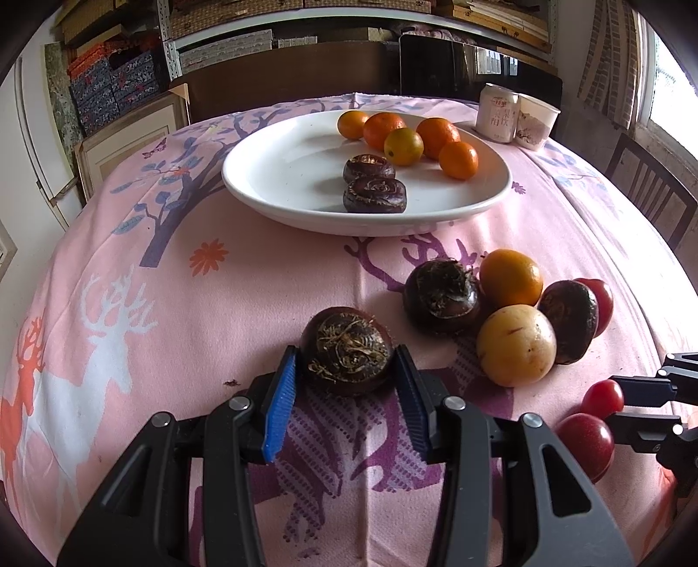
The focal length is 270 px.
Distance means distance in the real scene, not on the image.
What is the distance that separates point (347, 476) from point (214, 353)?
0.298 feet

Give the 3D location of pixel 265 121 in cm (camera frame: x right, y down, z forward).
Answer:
(-13.0, -27.2, 36.7)

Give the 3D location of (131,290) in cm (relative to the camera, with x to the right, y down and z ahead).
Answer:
(-16.4, 0.2, 15.8)

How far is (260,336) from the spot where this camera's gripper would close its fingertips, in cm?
4.6

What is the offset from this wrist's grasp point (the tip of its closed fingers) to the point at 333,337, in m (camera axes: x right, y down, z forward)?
(-0.004, -0.014, -0.022)

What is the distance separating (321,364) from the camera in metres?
0.105

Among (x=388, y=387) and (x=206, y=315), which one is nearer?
(x=388, y=387)

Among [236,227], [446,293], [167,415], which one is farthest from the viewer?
[236,227]

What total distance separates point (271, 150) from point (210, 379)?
0.760 ft

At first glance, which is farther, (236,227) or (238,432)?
(236,227)

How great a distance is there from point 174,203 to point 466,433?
29.8cm

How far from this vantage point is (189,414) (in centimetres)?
10.8

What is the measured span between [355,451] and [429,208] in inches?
6.60

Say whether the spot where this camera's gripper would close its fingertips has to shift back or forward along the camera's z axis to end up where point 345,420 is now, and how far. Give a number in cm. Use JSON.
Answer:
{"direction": "back", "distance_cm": 2.2}

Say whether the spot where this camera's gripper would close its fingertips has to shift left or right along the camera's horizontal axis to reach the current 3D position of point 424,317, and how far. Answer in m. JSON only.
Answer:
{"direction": "right", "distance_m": 0.037}

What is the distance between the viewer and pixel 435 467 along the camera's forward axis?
0.092 metres

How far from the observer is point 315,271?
0.162m

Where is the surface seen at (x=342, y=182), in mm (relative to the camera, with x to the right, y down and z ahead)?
(-2, -90, 219)

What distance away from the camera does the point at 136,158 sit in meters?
0.363

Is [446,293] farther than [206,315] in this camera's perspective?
No

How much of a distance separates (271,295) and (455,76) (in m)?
2.700

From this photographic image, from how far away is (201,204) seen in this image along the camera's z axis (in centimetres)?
22.0

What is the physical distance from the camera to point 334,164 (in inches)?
9.57

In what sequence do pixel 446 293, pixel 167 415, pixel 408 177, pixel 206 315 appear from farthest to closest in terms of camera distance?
pixel 408 177, pixel 206 315, pixel 446 293, pixel 167 415

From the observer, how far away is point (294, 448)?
0.330 ft

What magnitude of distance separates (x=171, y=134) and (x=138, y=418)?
534 millimetres

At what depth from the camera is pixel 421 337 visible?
13.3cm
